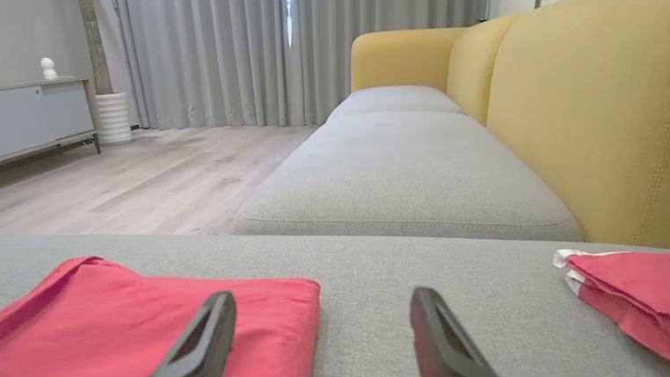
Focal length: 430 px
(1) Which lies at the greater depth: the point at x=270, y=147 or the point at x=513, y=113?
Solution: The point at x=270, y=147
(2) Do you think the point at x=519, y=148 or the point at x=296, y=80 is closer to the camera?
Solution: The point at x=519, y=148
(3) Checking: how far is the point at x=195, y=144 from my camera right now?
Solution: About 3.20 m
(4) please estimate depth for the point at x=319, y=5
Solution: About 3.60 m
(5) What's the spatial distance between the point at x=513, y=113 and the point at x=270, y=147?
Solution: About 1.95 m
(6) Quick one: depth of the point at x=313, y=203?
Solution: About 0.70 m
